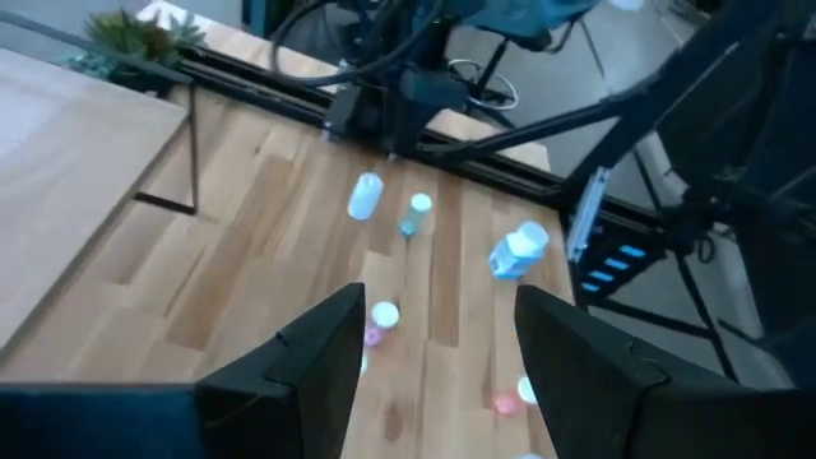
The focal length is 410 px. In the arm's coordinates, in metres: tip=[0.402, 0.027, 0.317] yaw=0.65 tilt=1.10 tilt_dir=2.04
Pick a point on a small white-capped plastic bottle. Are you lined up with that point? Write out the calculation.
Small white-capped plastic bottle: at (517, 254)
Going straight down, the gripper lands: below the picture
Offset right in the picture ≈ 0.227 m
Offset up in the picture ≈ 0.277 m
Picture right, in the arm's axes = (cos(yaw), sin(yaw)) = (cos(0.65), sin(0.65)) = (0.796, 0.605)
Picture up, in the arm's axes = (-sin(yaw), cos(yaw)) = (-0.605, 0.796)
Move = offset right × picture right + offset up × picture up = 0.227 × (0.796, 0.605) + 0.277 × (-0.605, 0.796) = (0.013, 0.358) m
Goal = tip + move = (0.402, 0.027) + (0.013, 0.358) = (0.415, 0.385) m
Distance to move = √(0.013² + 0.358²) = 0.358 m
Lined up (within 0.02 m)? 0.358 ≥ 0.02, so no
